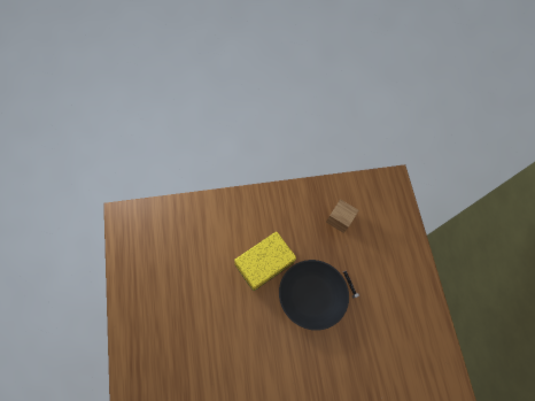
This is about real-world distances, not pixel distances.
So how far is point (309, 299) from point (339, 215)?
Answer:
About 16.5 cm.
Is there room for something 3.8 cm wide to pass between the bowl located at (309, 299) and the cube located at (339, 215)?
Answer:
Yes.
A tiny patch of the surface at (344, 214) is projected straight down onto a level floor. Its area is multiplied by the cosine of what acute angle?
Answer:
About 0 degrees.
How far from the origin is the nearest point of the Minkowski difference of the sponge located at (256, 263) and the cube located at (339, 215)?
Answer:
About 9.9 cm.
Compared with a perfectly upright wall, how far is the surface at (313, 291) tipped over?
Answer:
About 90 degrees.
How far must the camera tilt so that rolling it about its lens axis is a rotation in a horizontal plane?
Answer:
About 21 degrees.
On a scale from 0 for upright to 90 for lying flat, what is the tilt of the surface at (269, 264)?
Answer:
About 90 degrees.
